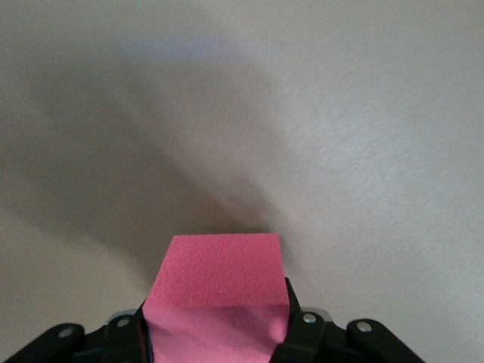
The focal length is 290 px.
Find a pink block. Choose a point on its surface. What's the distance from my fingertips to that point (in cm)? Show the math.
Where the fingertips would meet: at (224, 289), depth ≈ 16.4 cm
Pink block: at (215, 308), depth ≈ 11.3 cm
Ahead = object depth − fingertip depth = 11.3 − 16.4 = -5.1 cm
Right of the fingertips ≈ 0.0 cm
Down from the fingertips ≈ -1.1 cm
Distance = √(ahead² + right² + down²) = √((-5.1)² + 0.0² + (-1.1)²) = 5.2 cm
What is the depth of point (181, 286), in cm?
12.6
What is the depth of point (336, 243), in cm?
17.7
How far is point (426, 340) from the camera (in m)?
0.19
